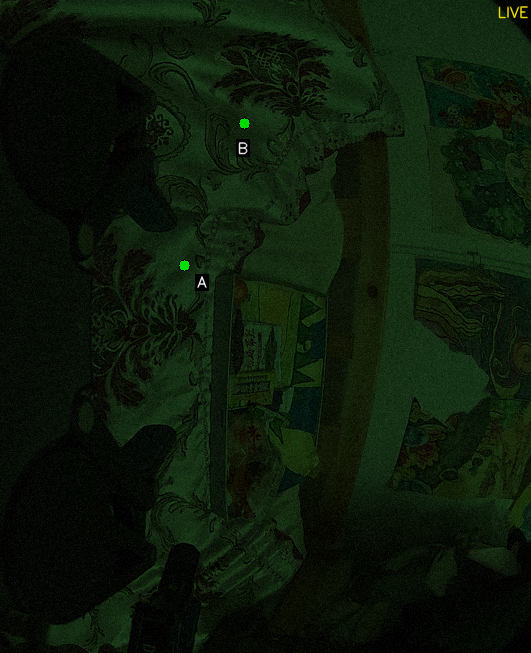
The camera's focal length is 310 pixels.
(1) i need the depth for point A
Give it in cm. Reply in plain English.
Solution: Roughly 31.8 cm from the viewpoint.
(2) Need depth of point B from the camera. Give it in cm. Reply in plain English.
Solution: Its depth is about 30.4 cm.
